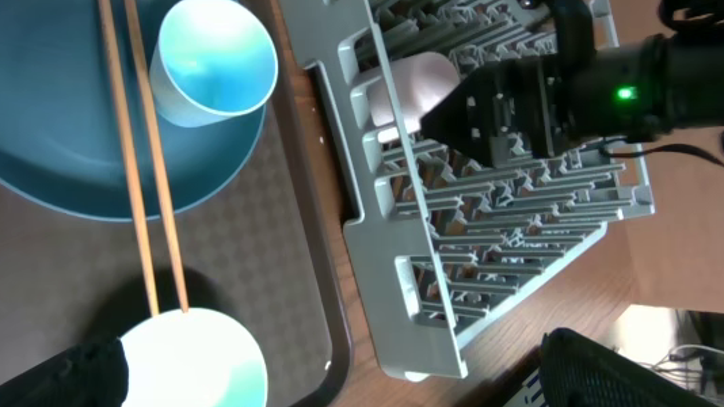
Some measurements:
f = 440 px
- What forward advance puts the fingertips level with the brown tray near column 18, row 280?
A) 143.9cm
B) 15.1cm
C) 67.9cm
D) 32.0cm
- B
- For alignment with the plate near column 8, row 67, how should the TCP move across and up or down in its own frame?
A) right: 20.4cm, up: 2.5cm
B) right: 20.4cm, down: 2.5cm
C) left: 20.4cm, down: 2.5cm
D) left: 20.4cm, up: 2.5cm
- D
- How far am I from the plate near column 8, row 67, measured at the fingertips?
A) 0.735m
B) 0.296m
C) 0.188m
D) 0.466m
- B
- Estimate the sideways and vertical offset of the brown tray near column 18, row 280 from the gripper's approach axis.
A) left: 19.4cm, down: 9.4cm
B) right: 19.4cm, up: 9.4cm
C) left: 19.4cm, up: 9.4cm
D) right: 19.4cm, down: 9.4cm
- A
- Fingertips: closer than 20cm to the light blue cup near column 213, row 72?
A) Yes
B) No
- B
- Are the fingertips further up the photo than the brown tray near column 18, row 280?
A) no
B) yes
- A
